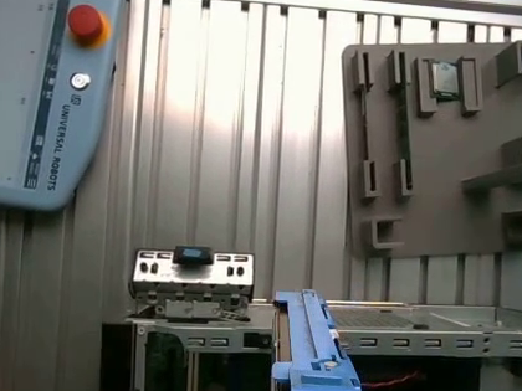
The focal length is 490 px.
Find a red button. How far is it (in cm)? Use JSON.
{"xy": [85, 21], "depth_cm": 43.5}
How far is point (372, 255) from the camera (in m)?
0.495
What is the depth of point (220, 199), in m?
0.492
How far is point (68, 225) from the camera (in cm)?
48.3
